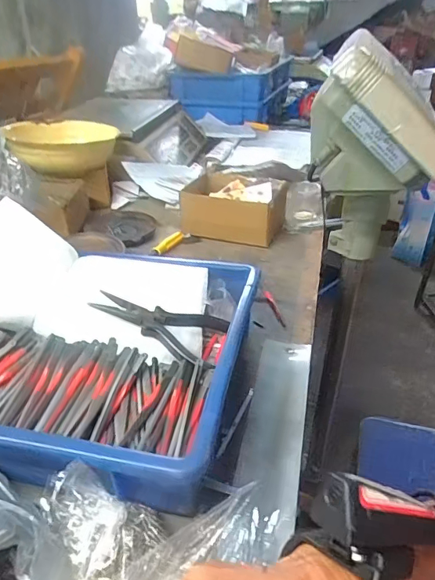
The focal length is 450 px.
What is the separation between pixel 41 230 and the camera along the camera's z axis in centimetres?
48.5

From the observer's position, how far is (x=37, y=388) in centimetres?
37.2

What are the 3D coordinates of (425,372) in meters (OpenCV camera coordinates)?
(0.645, 0.262, 1.374)

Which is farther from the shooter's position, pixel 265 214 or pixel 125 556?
pixel 265 214

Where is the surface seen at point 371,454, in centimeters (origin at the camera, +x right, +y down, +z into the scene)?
(34.9, 37.4, 98.3)

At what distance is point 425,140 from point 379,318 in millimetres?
1178

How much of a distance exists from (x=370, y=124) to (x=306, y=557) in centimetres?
38.5

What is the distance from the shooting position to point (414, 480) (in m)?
0.93

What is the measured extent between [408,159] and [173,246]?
36.2cm

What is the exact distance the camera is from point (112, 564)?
287 millimetres

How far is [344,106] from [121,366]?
323mm

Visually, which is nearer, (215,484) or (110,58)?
(215,484)

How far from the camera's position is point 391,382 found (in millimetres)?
1361

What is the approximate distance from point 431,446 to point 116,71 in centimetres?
125.7

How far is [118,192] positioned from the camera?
0.89 meters

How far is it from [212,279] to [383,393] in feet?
3.44

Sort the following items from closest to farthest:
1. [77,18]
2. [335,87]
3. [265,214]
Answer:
1. [335,87]
2. [265,214]
3. [77,18]

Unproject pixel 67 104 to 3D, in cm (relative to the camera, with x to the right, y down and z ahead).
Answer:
(-35.8, -43.5, 112.4)

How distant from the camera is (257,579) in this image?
0.23 metres

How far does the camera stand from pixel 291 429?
0.39 meters

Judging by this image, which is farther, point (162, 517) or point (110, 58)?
point (110, 58)

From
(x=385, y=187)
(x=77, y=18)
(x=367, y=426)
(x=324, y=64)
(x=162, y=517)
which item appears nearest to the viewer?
(x=162, y=517)

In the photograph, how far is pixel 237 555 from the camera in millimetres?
281
